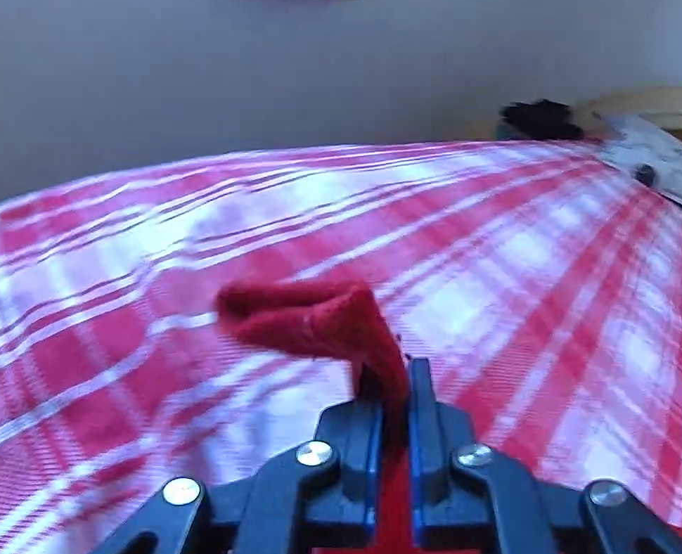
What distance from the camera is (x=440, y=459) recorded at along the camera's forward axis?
7.5 cm

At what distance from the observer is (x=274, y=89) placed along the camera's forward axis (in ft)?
3.736

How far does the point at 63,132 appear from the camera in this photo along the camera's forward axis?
2.762ft

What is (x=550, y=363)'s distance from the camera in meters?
0.296

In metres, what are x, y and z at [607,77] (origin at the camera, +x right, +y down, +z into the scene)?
(1.036, -0.798, 1.337)

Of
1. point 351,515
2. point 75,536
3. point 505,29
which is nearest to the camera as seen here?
point 351,515

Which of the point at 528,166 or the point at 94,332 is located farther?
the point at 528,166

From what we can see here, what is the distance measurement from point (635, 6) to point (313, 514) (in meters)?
1.920

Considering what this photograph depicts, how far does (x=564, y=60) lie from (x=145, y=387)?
73.31 inches

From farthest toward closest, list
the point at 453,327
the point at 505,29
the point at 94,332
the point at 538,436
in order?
the point at 505,29 > the point at 453,327 > the point at 538,436 > the point at 94,332

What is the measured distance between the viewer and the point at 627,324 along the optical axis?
373mm

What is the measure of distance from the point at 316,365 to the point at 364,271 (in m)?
0.098

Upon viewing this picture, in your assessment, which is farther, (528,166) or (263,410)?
(528,166)

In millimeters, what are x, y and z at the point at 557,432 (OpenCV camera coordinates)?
(141, 106, 247)

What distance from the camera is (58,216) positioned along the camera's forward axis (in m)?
0.257

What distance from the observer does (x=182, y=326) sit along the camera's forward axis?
0.223 metres

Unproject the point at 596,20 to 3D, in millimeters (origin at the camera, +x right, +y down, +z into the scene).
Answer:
(1001, -1046, 1283)

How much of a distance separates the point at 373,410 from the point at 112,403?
5.80 inches

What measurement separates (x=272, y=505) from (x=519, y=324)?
0.983ft

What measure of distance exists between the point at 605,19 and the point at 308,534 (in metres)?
1.915

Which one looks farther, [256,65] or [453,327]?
[256,65]

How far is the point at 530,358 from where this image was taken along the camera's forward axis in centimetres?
29.3

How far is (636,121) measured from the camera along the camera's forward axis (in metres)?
1.012
